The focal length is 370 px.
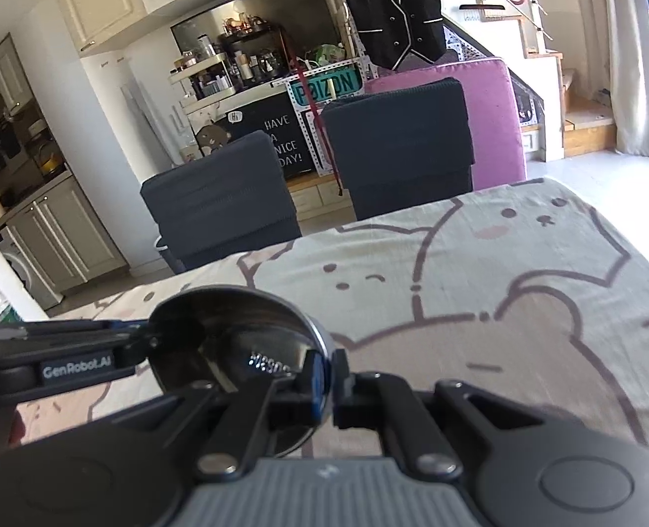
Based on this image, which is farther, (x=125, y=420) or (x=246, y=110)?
(x=246, y=110)

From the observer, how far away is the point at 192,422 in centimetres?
7.0

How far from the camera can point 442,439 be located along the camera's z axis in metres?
0.062

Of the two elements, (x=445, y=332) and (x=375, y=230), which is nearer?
(x=445, y=332)

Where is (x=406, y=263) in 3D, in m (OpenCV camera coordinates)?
(0.109, -0.001, 0.481)

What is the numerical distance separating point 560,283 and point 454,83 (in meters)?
0.663

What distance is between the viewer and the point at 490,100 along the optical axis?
157.5 centimetres

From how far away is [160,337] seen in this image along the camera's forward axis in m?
0.191

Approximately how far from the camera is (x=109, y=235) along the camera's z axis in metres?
2.231

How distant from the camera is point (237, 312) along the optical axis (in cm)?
19.2

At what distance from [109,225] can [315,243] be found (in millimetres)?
2154

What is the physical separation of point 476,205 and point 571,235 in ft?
0.527

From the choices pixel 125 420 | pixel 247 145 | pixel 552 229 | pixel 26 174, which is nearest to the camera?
pixel 125 420

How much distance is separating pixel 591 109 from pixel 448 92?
6.808ft

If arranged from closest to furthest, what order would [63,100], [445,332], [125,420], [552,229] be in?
[125,420], [445,332], [552,229], [63,100]

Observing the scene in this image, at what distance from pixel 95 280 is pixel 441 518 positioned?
9.892 ft

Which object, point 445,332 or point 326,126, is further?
point 326,126

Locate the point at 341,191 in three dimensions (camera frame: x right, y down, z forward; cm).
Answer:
(10.0, -41.6, 211.2)

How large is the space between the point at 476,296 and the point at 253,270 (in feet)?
1.107

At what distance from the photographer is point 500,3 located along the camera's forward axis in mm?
1461

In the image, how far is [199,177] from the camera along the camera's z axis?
0.907m

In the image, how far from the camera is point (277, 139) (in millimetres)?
2006

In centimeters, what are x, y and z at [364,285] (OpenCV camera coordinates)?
(5.1, 2.9, 47.2)
